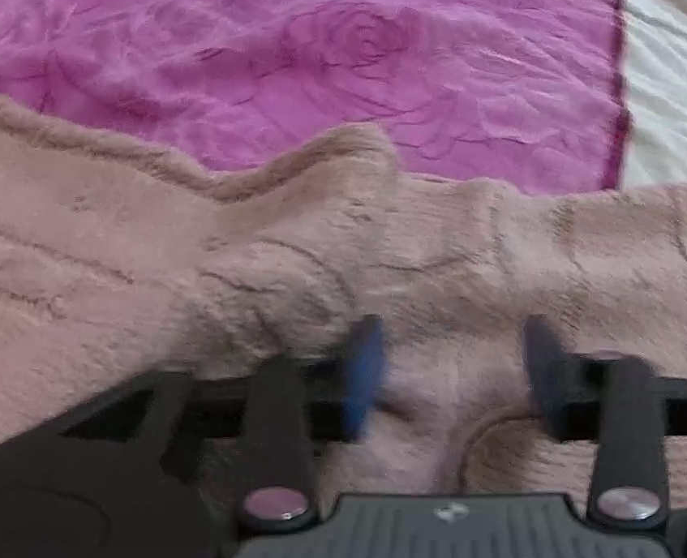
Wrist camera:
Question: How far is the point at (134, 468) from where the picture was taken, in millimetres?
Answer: 71 mm

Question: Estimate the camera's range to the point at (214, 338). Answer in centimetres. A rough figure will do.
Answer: 14 cm

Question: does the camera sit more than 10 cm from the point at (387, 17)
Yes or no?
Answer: yes

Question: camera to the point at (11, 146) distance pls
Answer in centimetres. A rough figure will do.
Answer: 19 cm

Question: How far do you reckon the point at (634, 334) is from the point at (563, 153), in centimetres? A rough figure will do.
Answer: 11 cm

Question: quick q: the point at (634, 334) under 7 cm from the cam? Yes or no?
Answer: no

